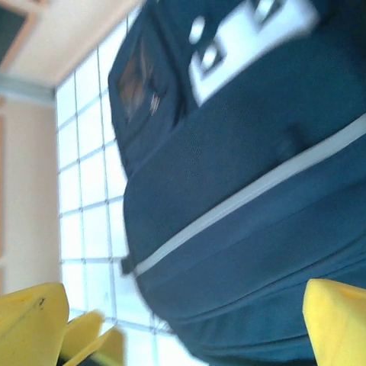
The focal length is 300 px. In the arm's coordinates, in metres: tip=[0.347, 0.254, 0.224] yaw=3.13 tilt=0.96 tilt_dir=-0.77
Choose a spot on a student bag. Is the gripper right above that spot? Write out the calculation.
Student bag: pixel (255, 191)
Where the gripper would land: (331, 262)
Offset right in the picture ≈ -0.045 m
Offset up in the picture ≈ 0.044 m
Picture right, in the arm's axes = (cos(yaw), sin(yaw)) = (cos(3.13), sin(3.13)) = (-1.000, 0.012)
Picture up, in the arm's axes = (-sin(yaw), cos(yaw)) = (-0.012, -1.000)
Move = offset right × picture right + offset up × picture up = -0.045 × (-1.000, 0.012) + 0.044 × (-0.012, -1.000) = (0.044, -0.045) m
Goal = tip + move = (0.347, 0.254) + (0.044, -0.045) = (0.391, 0.209) m
Distance to move = √(0.044² + (-0.045)²) = 0.063 m
Lined up (within 0.02 m)? 0.063 ≥ 0.02, so no
